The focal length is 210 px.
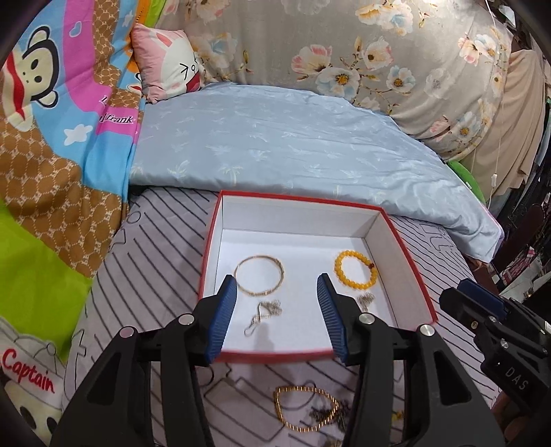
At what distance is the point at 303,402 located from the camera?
14.6 cm

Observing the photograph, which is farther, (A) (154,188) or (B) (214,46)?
(B) (214,46)

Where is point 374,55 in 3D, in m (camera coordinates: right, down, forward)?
(0.473, -0.808, 0.693)

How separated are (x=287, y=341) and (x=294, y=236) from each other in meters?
0.15

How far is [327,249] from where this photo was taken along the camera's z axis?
0.29 metres

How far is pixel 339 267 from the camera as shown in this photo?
268 millimetres

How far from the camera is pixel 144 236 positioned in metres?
0.25

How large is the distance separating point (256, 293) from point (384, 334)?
176 millimetres

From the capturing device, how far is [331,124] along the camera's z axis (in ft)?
2.19

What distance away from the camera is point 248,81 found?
0.86 meters

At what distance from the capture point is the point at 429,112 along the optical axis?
0.81 meters

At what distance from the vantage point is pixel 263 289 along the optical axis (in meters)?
0.23

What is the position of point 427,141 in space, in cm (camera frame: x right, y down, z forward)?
(88.8, -47.9, 93.3)

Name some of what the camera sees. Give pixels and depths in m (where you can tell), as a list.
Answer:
- red box (406, 258): 0.224 m
- silver chain (263, 315)
- gold bangle (259, 279)

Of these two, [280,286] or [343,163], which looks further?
[343,163]

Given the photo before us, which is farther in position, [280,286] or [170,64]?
[170,64]

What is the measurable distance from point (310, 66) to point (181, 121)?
2.355 feet

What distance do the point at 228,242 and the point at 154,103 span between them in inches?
25.43
